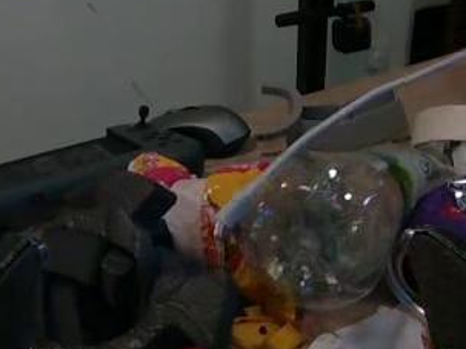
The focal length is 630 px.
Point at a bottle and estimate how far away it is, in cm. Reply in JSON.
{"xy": [320, 226], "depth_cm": 26.7}
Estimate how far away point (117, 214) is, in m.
0.268
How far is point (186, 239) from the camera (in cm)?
30.8
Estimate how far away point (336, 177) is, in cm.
27.8
